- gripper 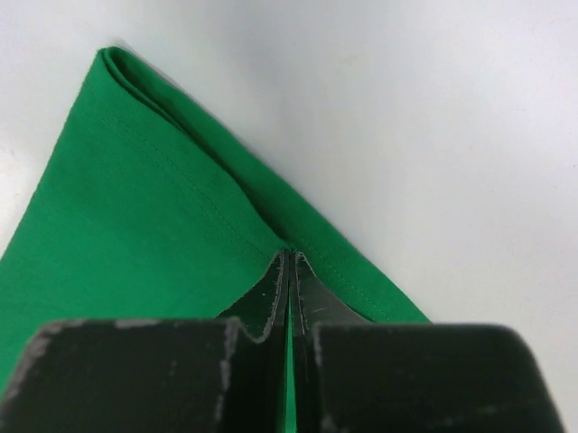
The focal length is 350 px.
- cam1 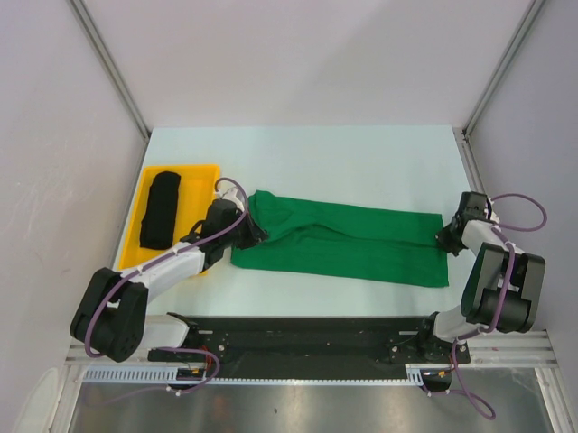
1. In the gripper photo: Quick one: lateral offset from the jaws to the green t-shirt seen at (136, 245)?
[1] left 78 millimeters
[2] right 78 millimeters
[1] left 78 millimeters
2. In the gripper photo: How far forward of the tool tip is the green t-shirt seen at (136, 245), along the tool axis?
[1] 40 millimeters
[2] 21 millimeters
[2] 21 millimeters
